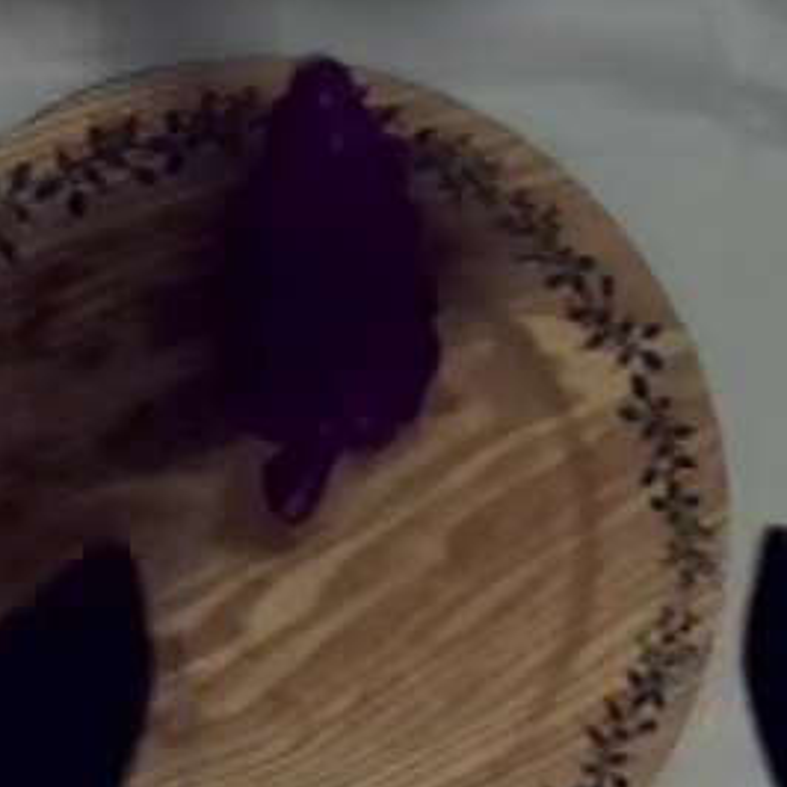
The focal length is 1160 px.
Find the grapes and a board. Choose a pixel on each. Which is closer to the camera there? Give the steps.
Grapes: pixel (335, 288), depth ≈ 31.0 cm
Board: pixel (477, 643), depth ≈ 36.7 cm
Compare the depths: 31.0 < 36.7
Closer to the camera: grapes
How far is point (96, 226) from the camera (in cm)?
32.9
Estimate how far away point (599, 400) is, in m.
0.377
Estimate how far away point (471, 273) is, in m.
0.366
